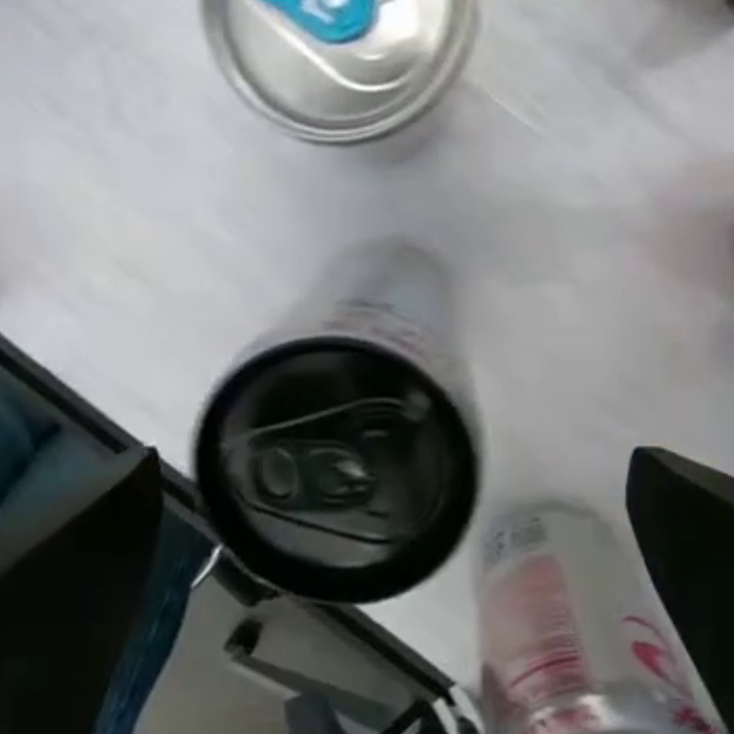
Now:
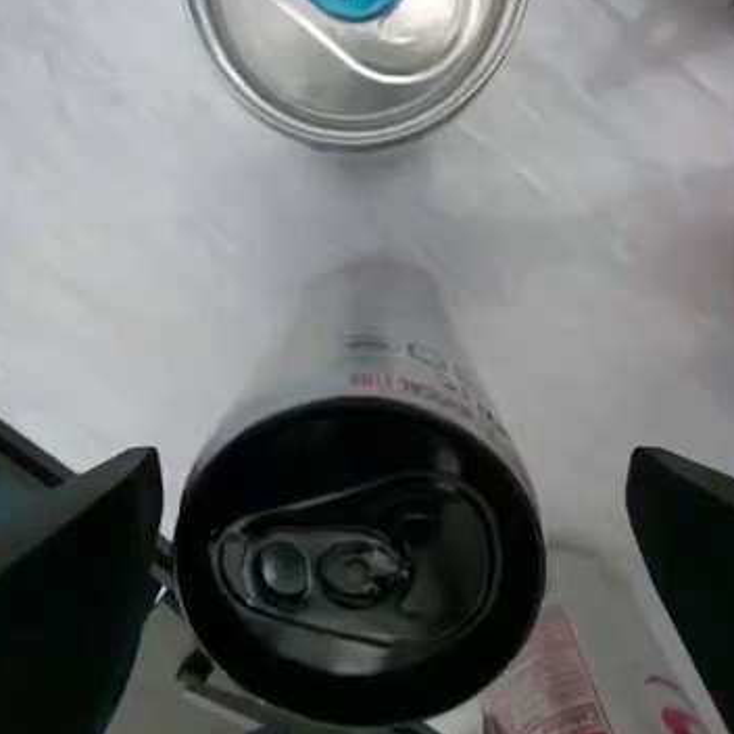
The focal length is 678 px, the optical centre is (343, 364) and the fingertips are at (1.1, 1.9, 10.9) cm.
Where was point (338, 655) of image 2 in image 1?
[322, 546]
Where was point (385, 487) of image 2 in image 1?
[354, 409]
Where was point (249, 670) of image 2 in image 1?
[255, 559]
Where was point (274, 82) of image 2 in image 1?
[277, 91]
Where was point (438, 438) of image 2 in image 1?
[397, 373]
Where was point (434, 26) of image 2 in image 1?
[401, 43]
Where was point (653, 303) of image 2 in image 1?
[655, 282]
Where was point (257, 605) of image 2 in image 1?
[257, 504]
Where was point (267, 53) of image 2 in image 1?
[270, 67]
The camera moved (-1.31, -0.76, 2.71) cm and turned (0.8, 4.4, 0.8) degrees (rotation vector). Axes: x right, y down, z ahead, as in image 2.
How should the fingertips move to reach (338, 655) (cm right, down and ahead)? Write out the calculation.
Same point in image 1: (322, 546)
Lens distortion: small
With the camera's turn undone = (322, 546) rotated by (-0.8, -4.4, -0.8) degrees = (272, 558)
Parallax in y = 558 - 655 = -97 px
Pixels from centre = 558 - 364 = 194 px
Depth = (focal length * move down - pixels from centre * move ahead) / parallax = (678 * (-0.76) - 194 * 2.71) / (-97) = (-515.28 - 525.74) / (-97) = -1041.02 / (-97) = 10.7 cm
Right of the camera = (x - centre x) * depth / focal length = (338 - 343) * 10.7 / 678 = -0.1 cm
Down from the camera = (y - centre y) * depth / focal length = (655 - 364) * 10.7 / 678 = 4.6 cm
From the fingertips = (right, down, depth) - fingertips = (-0.1, 4.6, 10.7) - (1.1, 1.9, 10.9) = (-1.2, 2.7, -0.2) cm
Would the fingertips close on that exact spot? no
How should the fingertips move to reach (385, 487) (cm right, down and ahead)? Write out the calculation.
Same point in image 1: (354, 409)
Lens distortion: small
With the camera's turn undone = (354, 409) rotated by (-0.8, -4.4, -0.8) degrees = (303, 419)
Parallax in x = 303 - 385 = -82 px
Pixels from centre = 303 - 343 = -40 px
Depth = (focal length * move right - pixels from centre * move ahead) / parallax = (678 * (-1.31) - (-40) * 2.71) / (-82) = (-888.18 - (-108.4)) / (-82) = -779.78 / (-82) = 9.5 cm
Right of the camera = (x - centre x) * depth / focal length = (385 - 343) * 9.5 / 678 = 0.6 cm
Down from the camera = (y - centre y) * depth / focal length = (487 - 364) * 9.5 / 678 = 1.7 cm
From the fingertips = (right, down, depth) - fingertips = (0.6, 1.7, 9.5) - (1.1, 1.9, 10.9) = (-0.5, -0.2, -1.4) cm
Would the fingertips close on that exact spot? yes
